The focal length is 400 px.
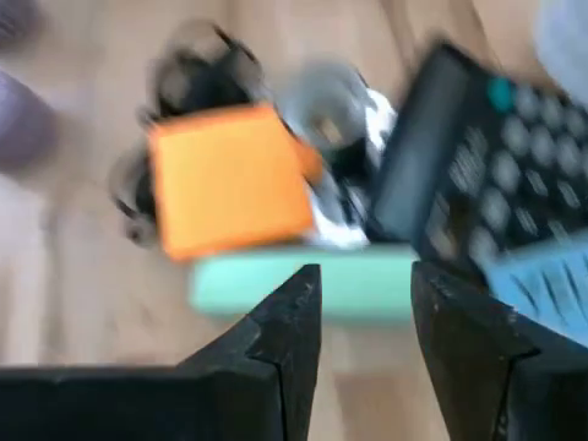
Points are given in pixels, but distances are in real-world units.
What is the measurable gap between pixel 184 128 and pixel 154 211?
1.95 inches

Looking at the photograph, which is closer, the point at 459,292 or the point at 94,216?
the point at 459,292

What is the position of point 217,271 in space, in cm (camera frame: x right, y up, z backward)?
(-3.7, -2.5, -20.1)

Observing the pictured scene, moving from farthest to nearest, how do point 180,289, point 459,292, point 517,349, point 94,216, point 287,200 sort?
point 94,216 → point 180,289 → point 287,200 → point 459,292 → point 517,349

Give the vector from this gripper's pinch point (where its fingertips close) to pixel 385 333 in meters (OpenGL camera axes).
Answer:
(0.027, -0.041, -0.100)

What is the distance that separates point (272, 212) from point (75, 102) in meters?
0.19

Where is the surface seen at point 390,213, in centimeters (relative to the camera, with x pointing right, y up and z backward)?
(4.7, 0.3, -19.3)

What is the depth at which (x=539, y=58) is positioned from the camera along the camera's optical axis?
0.22 meters

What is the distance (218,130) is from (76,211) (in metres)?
0.12

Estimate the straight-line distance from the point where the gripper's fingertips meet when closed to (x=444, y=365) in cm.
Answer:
3.0

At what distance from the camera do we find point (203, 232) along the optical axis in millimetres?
207

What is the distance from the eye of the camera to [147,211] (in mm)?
234

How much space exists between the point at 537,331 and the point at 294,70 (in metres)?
0.24

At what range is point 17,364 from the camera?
24.8 cm

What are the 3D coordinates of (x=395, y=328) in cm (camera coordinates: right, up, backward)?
(5.3, -5.7, -20.7)

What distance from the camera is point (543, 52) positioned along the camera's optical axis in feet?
0.70

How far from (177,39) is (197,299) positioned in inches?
8.04

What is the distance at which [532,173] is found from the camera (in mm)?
190

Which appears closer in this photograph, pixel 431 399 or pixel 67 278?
pixel 431 399

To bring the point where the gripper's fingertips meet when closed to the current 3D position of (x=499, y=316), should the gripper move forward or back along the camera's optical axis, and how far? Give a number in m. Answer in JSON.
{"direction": "back", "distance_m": 0.037}

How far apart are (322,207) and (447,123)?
0.08m

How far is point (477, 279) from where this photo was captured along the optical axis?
18.2 cm

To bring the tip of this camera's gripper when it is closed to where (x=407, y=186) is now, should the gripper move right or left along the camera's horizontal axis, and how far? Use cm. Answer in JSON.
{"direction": "right", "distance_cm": 3.5}

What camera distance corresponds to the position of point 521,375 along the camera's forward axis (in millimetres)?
55

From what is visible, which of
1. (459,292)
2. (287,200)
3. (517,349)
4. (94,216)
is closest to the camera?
(517,349)

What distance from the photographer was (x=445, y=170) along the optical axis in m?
0.19
